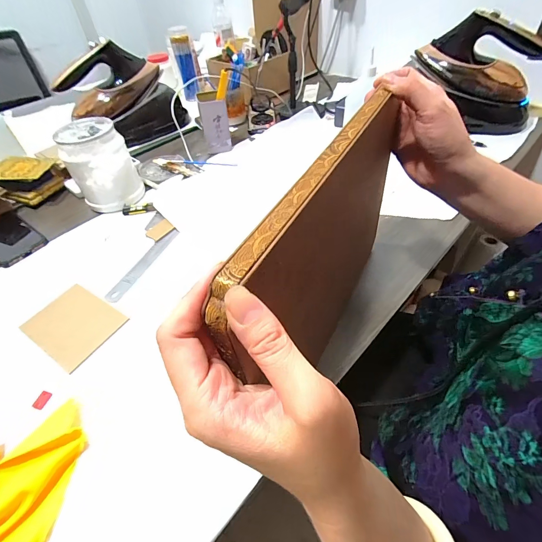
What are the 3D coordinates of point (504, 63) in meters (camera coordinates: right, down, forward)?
(0.558, -0.497, 0.727)

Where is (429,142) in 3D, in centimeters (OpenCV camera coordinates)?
(15.4, -12.5, 29.5)

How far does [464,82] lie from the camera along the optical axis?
74.3 centimetres

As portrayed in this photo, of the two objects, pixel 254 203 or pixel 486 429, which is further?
pixel 254 203

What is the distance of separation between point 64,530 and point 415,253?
1.746 ft

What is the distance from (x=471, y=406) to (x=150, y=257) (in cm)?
46.6

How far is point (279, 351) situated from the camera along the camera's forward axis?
135mm

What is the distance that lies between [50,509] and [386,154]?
51.8 cm

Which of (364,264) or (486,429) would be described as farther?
(364,264)

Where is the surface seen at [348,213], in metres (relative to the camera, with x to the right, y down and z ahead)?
(0.107, -0.079, 0.421)

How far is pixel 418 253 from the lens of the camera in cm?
47.5

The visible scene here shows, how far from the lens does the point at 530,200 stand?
0.323 m

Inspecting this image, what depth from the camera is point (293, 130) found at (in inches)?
30.85

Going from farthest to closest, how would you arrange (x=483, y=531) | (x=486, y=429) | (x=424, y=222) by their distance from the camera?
(x=424, y=222)
(x=486, y=429)
(x=483, y=531)

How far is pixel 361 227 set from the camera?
0.435 metres

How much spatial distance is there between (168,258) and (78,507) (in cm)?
33.0

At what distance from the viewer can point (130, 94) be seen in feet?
2.733

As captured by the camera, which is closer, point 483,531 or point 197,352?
point 197,352

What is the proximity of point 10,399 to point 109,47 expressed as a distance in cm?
78.5

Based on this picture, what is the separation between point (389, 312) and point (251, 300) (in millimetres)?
312

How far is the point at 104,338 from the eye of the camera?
41.4 centimetres

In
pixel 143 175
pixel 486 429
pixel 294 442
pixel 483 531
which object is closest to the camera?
pixel 294 442

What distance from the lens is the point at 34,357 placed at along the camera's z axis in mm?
401
